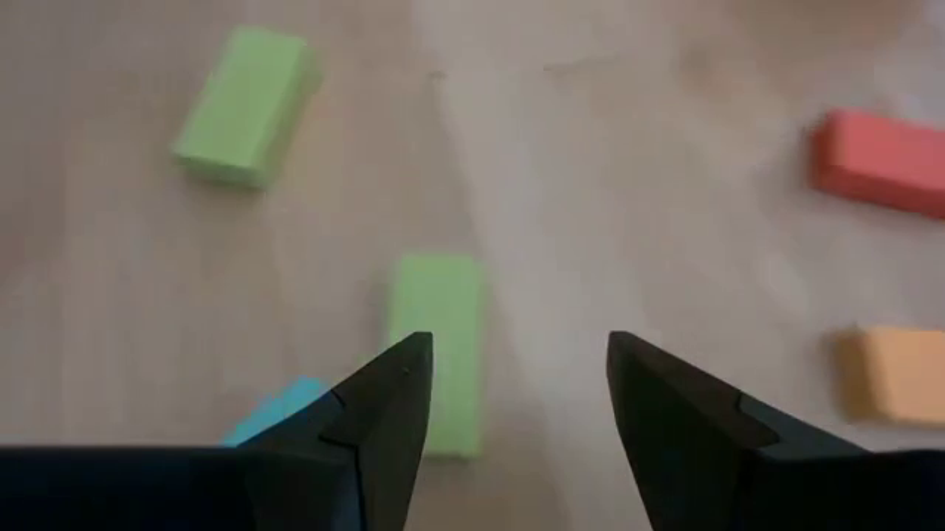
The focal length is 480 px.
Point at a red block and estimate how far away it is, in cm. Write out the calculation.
Position in the image: (877, 154)
Edges: (873, 201), (892, 119)
Apparent size = sqrt((892 - 873)**2 + (201 - 119)**2) = 84 px
True size ~ 3.2 cm
Depth = focal length * true size / apparent size = 480 * 3.2 / 84 = 18.3 cm
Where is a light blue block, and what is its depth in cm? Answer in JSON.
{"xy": [270, 407], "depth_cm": 13.5}
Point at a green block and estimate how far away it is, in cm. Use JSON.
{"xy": [231, 145], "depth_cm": 16.6}
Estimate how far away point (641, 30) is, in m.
0.211
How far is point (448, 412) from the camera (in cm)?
13.8
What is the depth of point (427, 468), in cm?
14.5
